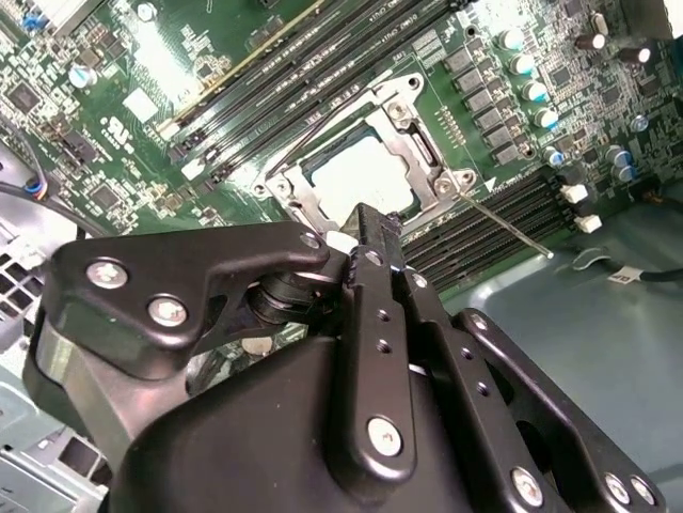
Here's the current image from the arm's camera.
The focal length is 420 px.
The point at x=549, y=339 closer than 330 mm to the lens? Yes
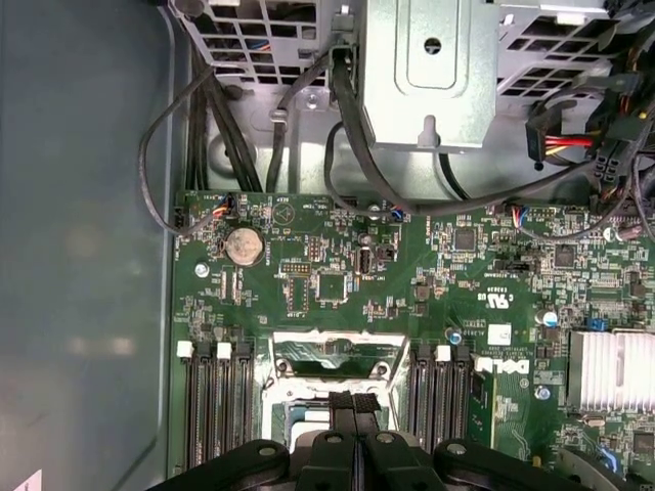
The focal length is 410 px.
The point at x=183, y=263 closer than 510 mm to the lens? Yes
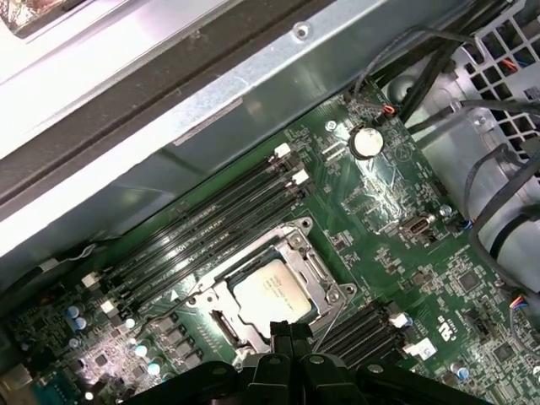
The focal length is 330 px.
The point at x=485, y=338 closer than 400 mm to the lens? Yes
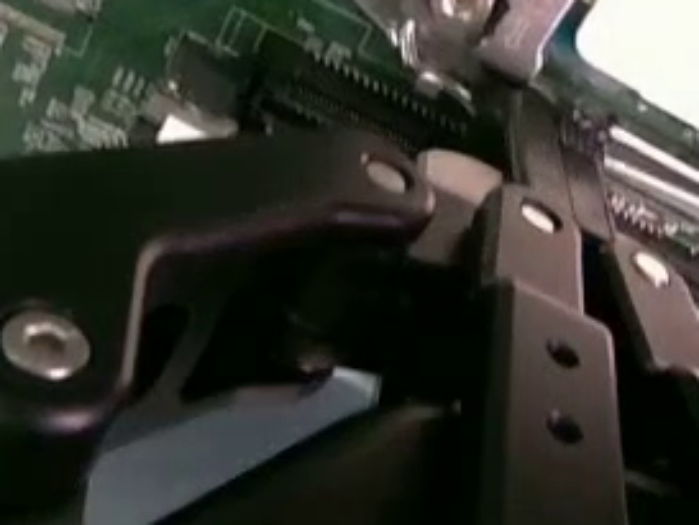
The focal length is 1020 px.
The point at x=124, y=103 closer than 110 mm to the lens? No
